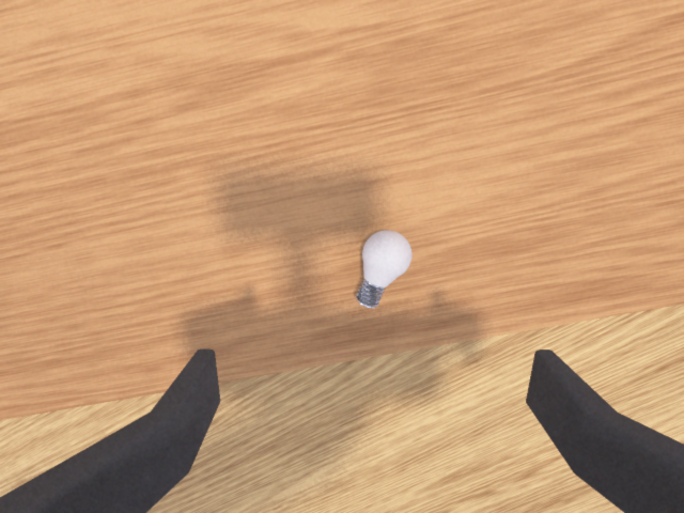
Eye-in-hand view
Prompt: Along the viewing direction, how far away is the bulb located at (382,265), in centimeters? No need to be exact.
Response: 20 centimeters

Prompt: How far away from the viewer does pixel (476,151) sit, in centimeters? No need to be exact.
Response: 20 centimeters

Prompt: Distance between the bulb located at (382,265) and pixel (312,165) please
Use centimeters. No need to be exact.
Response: 7 centimeters

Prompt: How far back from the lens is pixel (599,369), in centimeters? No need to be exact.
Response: 25 centimeters

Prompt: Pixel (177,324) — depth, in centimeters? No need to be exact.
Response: 24 centimeters

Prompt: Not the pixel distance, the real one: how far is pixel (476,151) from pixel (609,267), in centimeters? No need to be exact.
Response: 11 centimeters

